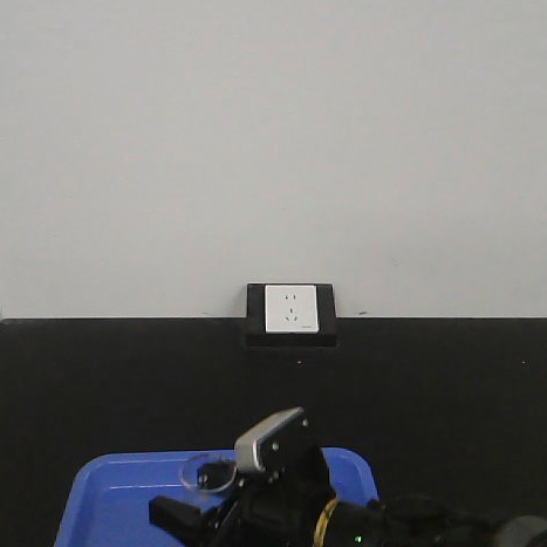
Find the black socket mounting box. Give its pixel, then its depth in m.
(257, 334), 0.921 m
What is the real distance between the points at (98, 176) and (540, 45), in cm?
68.0
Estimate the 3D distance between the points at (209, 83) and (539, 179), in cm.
54.0
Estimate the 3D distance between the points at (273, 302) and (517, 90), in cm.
49.0
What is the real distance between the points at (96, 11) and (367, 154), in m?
0.443
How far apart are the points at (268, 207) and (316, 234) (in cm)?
9.2
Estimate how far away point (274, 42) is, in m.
0.821
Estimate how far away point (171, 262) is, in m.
0.963
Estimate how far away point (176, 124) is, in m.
0.865
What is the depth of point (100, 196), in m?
0.910
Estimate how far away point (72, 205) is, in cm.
92.0
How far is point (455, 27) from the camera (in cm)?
82.3
